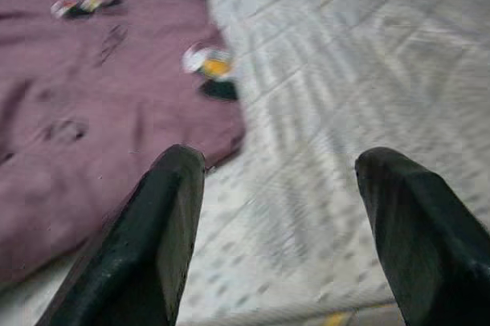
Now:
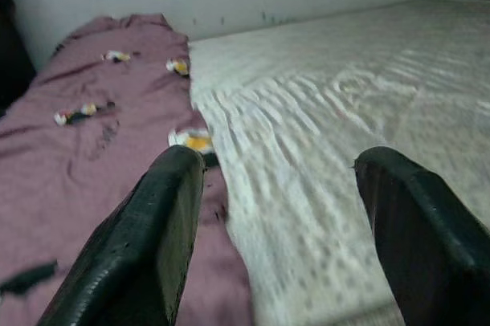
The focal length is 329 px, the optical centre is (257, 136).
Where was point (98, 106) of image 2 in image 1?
[102, 1]
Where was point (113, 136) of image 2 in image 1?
[121, 42]
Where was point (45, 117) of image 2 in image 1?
[41, 4]
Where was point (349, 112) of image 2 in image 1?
[389, 59]
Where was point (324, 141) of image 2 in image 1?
[357, 92]
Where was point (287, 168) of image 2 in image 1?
[314, 116]
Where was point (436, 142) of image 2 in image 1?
[485, 114]
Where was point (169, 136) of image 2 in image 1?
[185, 54]
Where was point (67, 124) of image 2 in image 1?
[67, 17]
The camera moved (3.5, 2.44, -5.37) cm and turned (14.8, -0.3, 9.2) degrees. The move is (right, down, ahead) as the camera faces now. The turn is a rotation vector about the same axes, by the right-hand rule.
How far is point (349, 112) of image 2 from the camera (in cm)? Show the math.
Match in image 1: (389, 59)
Lens distortion: small
With the camera's turn undone = (389, 59) rotated by (-14.8, 0.3, -9.2) degrees = (380, 125)
Shift in x = 380 - 349 = 31 px
Pixels from centre = 380 - 257 = 123 px
Depth = (focal length * move right - pixels from centre * move ahead) / shift = (329 * 3.5 - 123 * (-5.37)) / 31 = (1151.5 - (-660.51)) / 31 = 1812.01 / 31 = 58.5 cm
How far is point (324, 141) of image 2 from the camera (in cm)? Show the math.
Match in image 1: (357, 92)
Lens distortion: small
With the camera's turn undone = (357, 92) rotated by (-14.8, 0.3, -9.2) degrees = (357, 162)
Shift in x = 357 - 324 = 33 px
Pixels from centre = 357 - 257 = 100 px
Depth = (focal length * move right - pixels from centre * move ahead) / shift = (329 * 3.5 - 100 * (-5.37)) / 33 = (1151.5 - (-537)) / 33 = 1688.5 / 33 = 51.2 cm
